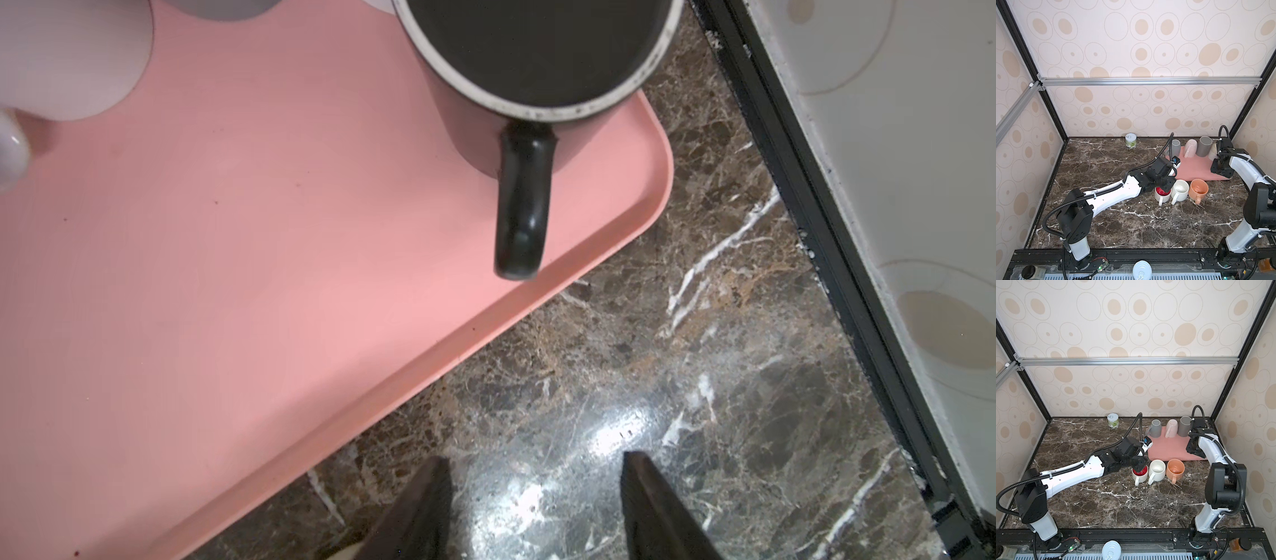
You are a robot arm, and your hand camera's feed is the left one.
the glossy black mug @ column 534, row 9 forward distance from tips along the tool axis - 2.0 inches
